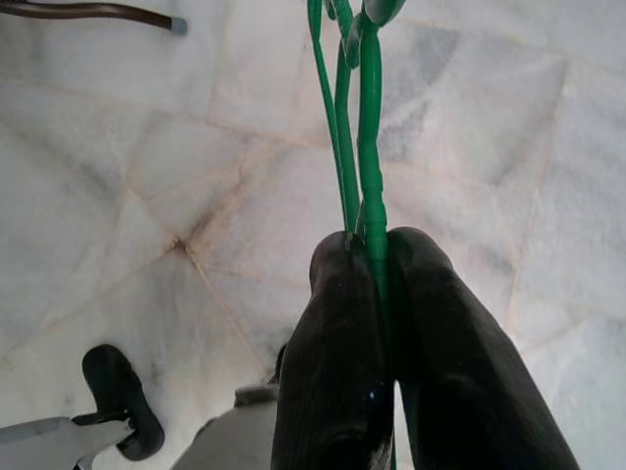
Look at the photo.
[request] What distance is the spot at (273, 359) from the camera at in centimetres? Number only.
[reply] 63.1
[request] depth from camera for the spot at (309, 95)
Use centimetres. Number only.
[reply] 66.7
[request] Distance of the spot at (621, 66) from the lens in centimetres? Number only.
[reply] 64.7
